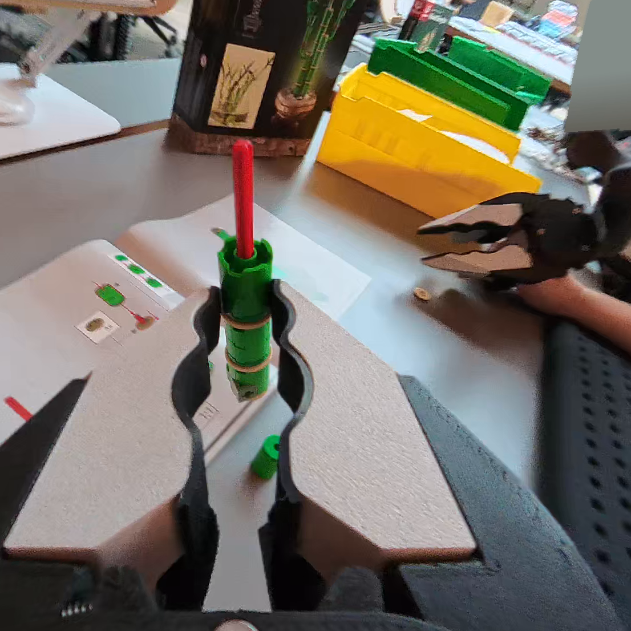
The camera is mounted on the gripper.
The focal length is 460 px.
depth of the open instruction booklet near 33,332 10.2 in, roughly.
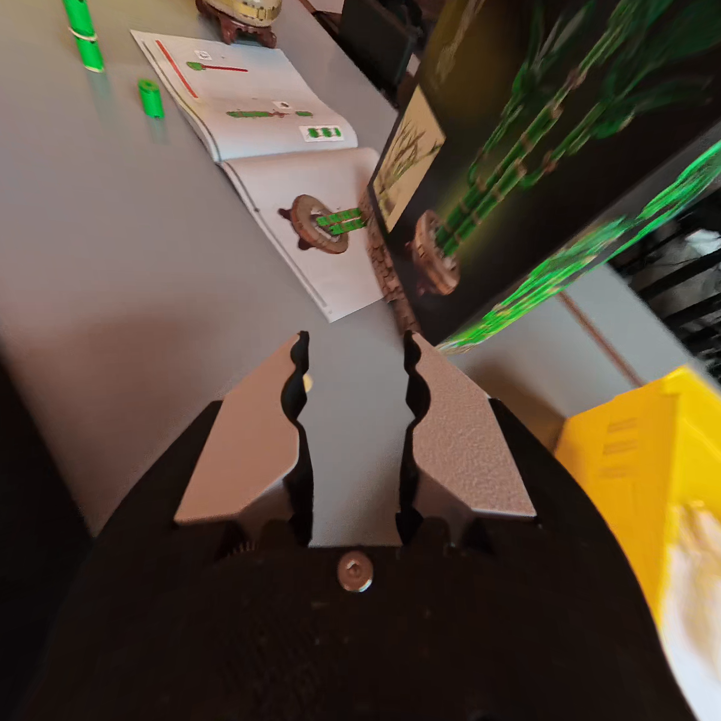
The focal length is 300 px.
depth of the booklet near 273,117 12.8 in, roughly.
